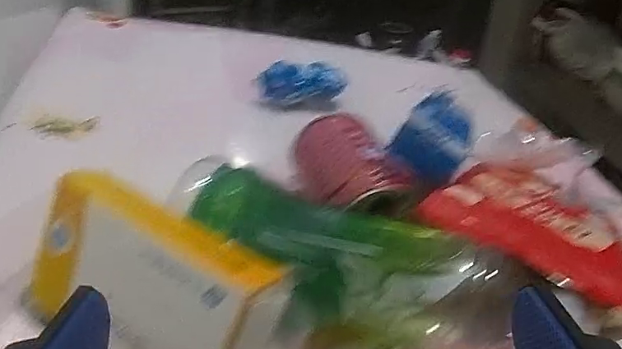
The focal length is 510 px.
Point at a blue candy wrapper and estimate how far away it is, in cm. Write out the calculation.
Location: (289, 82)
Edges: (256, 83), (345, 85)
Apparent span = sqrt((345 - 256)**2 + (85 - 83)**2) = 89 px
Physical span ~ 8.6 cm
Depth = focal length * physical span / apparent span = 510 * 8.6 / 89 = 49.3 cm
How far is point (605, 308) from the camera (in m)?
0.24
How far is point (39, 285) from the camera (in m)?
0.22
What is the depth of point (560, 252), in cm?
25.9
